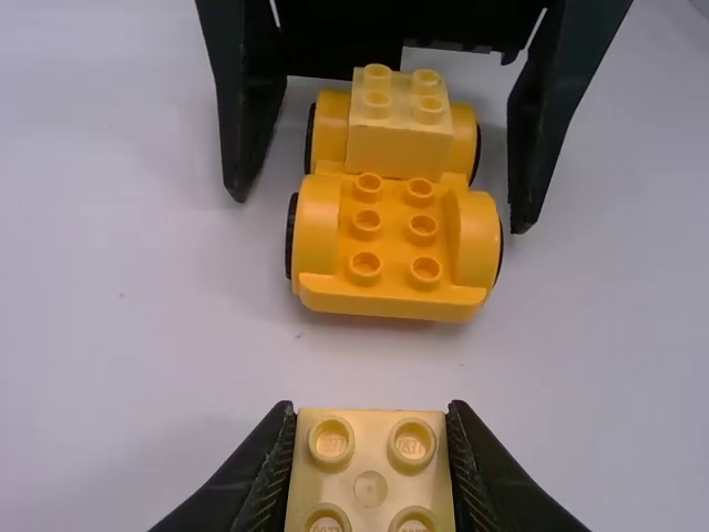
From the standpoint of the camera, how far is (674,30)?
30.7 centimetres

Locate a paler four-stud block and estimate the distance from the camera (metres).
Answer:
(398, 149), 0.134 metres

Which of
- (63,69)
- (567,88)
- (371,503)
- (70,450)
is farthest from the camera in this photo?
(63,69)

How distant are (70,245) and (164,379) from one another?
2.40 inches

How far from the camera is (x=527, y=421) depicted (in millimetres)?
119

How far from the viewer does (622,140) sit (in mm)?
212

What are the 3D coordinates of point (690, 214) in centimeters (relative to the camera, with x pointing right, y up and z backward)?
(13.9, 2.4, -18.2)

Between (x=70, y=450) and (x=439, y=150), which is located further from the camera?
(x=439, y=150)

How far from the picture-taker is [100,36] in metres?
0.223

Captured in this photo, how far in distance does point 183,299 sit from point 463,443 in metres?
0.094

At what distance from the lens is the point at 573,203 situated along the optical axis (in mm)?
178

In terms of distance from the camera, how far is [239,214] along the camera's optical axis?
155mm

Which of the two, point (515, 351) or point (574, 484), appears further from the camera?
point (515, 351)

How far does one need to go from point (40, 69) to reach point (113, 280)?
13.8 cm

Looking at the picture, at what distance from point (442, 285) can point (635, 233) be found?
10.3 cm

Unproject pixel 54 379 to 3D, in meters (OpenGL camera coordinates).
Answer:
(-0.081, -0.029, -0.112)

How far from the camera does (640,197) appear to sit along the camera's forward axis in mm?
185

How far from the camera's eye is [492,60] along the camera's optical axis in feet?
0.819
